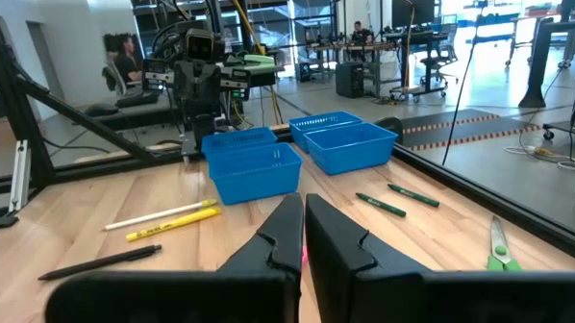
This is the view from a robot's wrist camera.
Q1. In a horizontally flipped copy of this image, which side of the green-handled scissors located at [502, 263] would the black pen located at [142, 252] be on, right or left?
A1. Right

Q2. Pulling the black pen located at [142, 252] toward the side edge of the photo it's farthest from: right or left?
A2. Right

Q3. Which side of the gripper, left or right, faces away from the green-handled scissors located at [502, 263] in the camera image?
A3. Left

